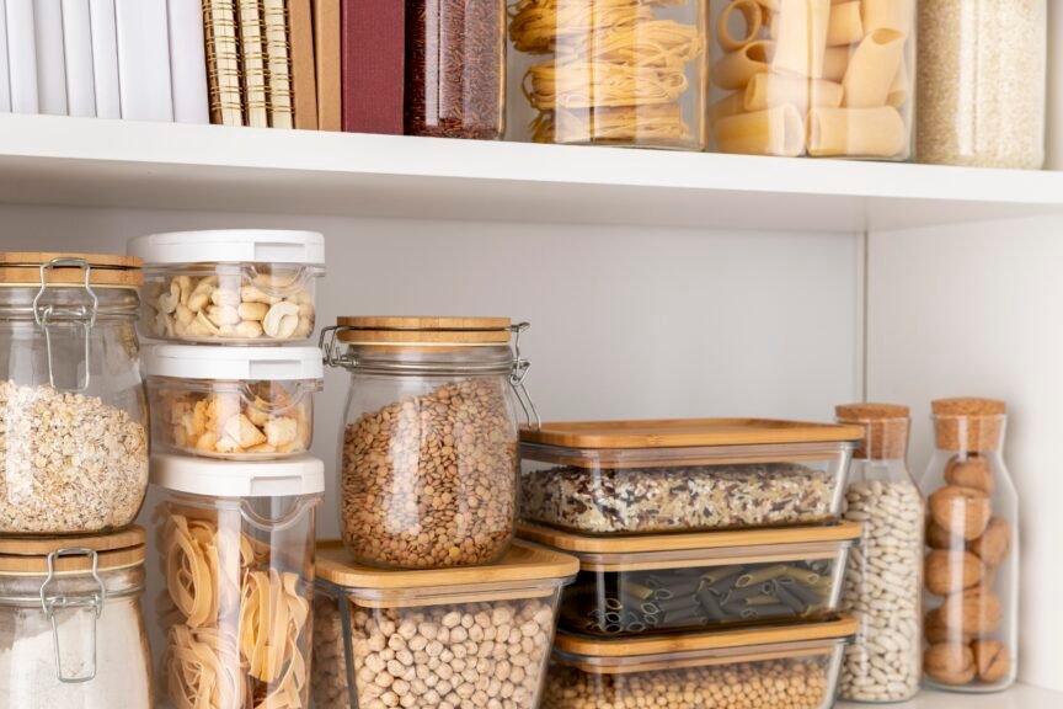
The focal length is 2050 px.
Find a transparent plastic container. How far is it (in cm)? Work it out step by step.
Position in the image: (684, 474)
Edges: (521, 481), (845, 469)
Span in pixels = √((845 − 521)² + (481 − 469)²) = 324 px
Actual span ≈ 19.6 cm
Distance from the camera = focal length × actual span ÷ span in pixels = 2050 × 19.6 ÷ 324 = 124.0 cm
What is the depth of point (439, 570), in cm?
113.9
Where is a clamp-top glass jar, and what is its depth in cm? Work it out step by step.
Position in the image: (44, 393)
Edges: (39, 252), (49, 532)
Span in pixels = √((49 − 39)² + (532 − 252)²) = 280 px
Actual span ≈ 14.5 cm
Distance from the camera = focal length × actual span ÷ span in pixels = 2050 × 14.5 ÷ 280 = 106.2 cm
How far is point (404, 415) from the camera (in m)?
1.146
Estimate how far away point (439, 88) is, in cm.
111.8
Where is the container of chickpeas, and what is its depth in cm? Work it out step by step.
Position in the image: (693, 680)
Edges: (544, 694), (839, 665)
Span in pixels = √((839 − 544)² + (694 − 665)²) = 296 px
Actual span ≈ 17.7 cm
Distance from the camera = focal length × actual span ÷ span in pixels = 2050 × 17.7 ÷ 296 = 122.6 cm
